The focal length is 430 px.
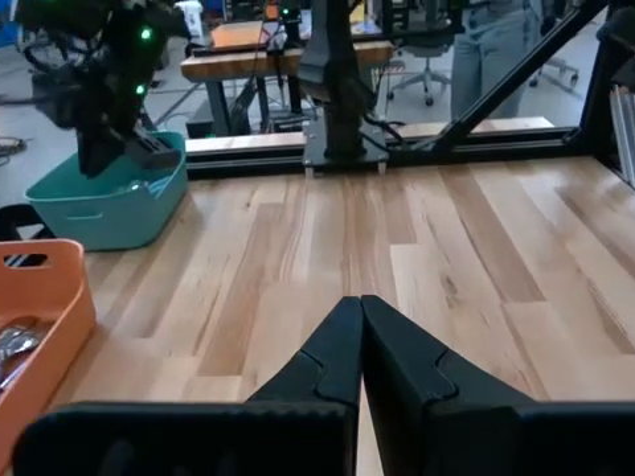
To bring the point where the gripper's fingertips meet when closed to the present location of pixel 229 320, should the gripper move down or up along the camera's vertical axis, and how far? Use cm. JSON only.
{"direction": "down", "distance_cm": 5.6}

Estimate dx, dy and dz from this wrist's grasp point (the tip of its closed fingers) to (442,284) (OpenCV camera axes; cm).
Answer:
(10.9, 2.5, 30.2)

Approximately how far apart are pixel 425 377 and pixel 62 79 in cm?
46.4

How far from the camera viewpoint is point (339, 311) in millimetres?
93

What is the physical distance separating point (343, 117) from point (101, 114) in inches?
12.24

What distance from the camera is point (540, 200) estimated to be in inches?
20.63

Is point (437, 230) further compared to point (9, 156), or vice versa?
point (9, 156)

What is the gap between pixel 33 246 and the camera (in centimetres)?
39.3

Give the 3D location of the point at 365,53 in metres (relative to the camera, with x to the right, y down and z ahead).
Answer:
(0.182, -0.693, 1.611)

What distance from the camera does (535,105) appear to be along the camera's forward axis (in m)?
3.13

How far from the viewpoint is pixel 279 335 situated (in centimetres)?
37.5

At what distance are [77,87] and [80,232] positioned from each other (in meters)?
0.17

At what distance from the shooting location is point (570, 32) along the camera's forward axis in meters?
0.53

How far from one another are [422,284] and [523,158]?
1.092 ft

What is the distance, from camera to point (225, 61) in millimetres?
1502

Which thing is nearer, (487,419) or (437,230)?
(487,419)

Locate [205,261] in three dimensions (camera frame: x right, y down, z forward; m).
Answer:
(-0.125, 0.026, 0.481)

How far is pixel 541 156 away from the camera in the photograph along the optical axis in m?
0.62

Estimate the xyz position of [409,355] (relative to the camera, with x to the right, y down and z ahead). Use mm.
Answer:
(16, 20, 72)

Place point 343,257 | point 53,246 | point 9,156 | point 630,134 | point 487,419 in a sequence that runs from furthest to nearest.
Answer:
point 9,156, point 630,134, point 343,257, point 53,246, point 487,419

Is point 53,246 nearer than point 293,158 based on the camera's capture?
Yes

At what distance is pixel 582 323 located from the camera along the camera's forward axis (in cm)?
35.2

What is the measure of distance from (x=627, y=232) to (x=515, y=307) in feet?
0.62

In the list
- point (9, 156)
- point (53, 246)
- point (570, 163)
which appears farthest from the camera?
point (9, 156)

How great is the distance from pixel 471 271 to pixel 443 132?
0.27 meters

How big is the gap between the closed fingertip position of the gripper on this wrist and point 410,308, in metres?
0.29

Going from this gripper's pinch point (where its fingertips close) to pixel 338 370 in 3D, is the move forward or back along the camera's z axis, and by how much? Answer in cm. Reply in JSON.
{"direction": "back", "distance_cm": 4.3}
